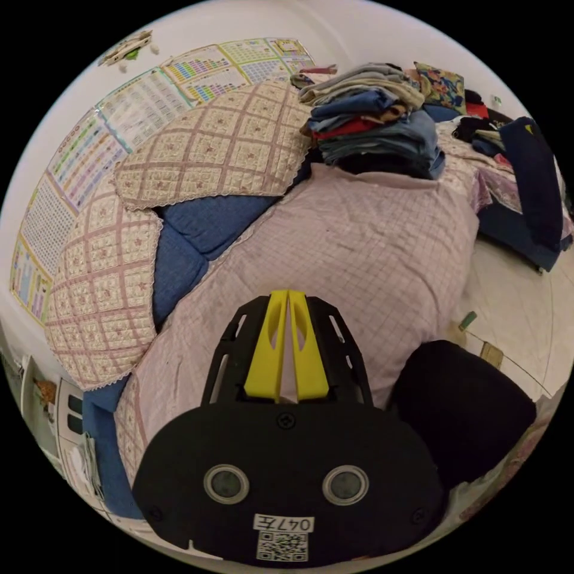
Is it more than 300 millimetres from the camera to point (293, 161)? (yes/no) Yes
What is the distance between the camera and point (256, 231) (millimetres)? 623 millimetres
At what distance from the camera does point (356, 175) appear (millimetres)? 521 millimetres
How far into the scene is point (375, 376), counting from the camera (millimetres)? 236 millimetres
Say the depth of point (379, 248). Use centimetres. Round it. 35 centimetres
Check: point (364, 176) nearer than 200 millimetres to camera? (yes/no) No
